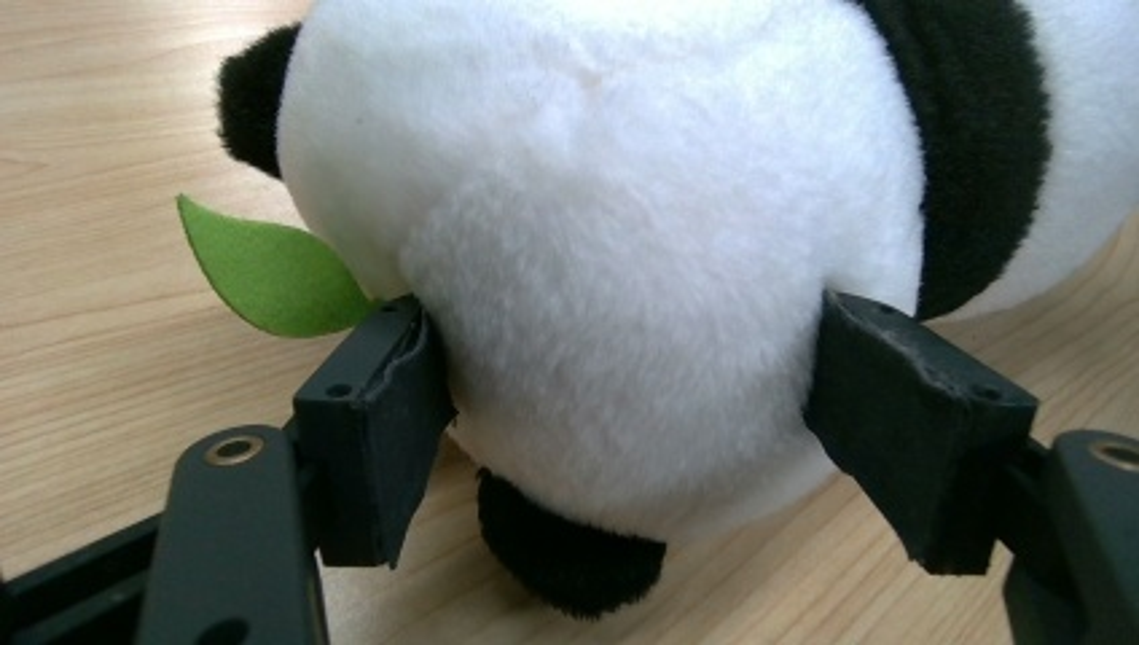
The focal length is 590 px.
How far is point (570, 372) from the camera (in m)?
0.10
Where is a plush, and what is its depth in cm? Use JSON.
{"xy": [613, 170], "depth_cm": 9.4}
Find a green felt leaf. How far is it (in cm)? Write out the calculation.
Pixel: (278, 275)
Edge pixels: (255, 323), (282, 227)
Apparent size = √((282 - 255)² + (323 - 227)²) = 100 px
True size ≈ 2.2 cm
Depth = focal length · true size / apparent size = 590 · 2.2 / 100 = 13.0 cm
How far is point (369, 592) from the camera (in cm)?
12.1
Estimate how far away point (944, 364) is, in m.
0.07
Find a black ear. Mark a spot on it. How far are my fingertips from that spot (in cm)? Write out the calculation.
Where the fingertips would meet: pixel (621, 333), depth ≈ 11.2 cm
Black ear: pixel (586, 568), depth ≈ 11.8 cm
Forward = object depth - fingertip depth = 11.8 - 11.2 = 0.6 cm
Right of the fingertips ≈ -0.6 cm
Down from the fingertips ≈ 4.8 cm
Distance = √(forward² + right² + down²) = √(0.6² + (-0.6)² + 4.8²) = 4.9 cm
